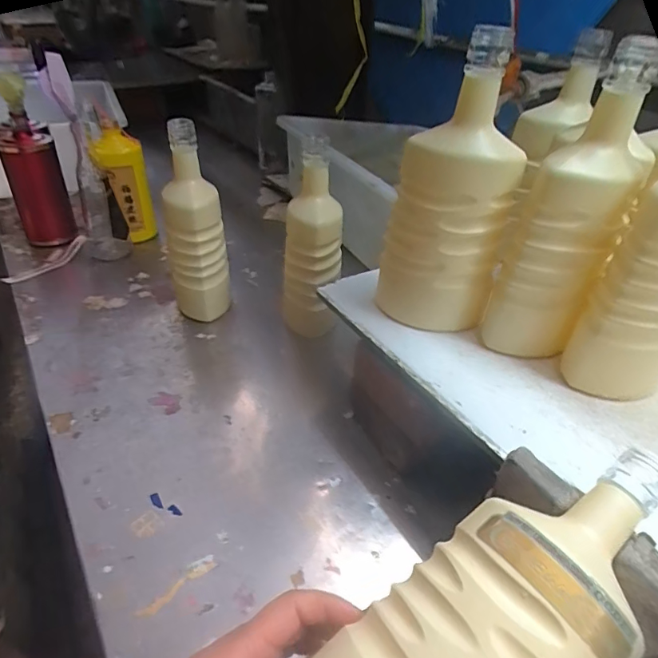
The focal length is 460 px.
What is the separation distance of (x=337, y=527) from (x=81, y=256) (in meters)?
0.58

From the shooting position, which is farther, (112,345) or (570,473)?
(112,345)

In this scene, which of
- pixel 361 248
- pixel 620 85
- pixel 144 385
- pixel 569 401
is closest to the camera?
pixel 620 85

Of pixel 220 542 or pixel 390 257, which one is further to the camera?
pixel 390 257

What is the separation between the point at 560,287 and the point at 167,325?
1.594ft

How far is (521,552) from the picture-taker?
0.802 ft

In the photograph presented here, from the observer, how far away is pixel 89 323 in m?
0.62

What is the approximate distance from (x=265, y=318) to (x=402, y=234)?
1.030 ft

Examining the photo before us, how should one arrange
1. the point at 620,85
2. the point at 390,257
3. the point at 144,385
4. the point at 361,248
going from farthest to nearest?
the point at 361,248, the point at 144,385, the point at 390,257, the point at 620,85

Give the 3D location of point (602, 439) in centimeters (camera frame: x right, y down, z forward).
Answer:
(21.4, 8.7, 36.0)

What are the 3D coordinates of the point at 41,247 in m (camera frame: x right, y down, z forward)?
(-0.452, -0.127, 0.722)

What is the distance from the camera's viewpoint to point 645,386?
40.0 cm

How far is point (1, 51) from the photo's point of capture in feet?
2.56

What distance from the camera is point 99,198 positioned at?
668 mm

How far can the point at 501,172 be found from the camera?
372mm

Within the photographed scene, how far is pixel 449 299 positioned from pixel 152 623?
36.7 cm

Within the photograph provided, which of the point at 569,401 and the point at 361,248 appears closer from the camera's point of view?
the point at 569,401

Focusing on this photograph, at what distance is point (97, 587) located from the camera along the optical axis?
37.0cm

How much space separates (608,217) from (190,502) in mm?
437

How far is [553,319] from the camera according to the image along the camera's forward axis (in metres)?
0.41

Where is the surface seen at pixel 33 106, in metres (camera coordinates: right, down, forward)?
(-0.373, -0.280, 0.580)

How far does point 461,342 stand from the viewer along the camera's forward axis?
17.67 inches

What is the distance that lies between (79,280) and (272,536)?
496 mm
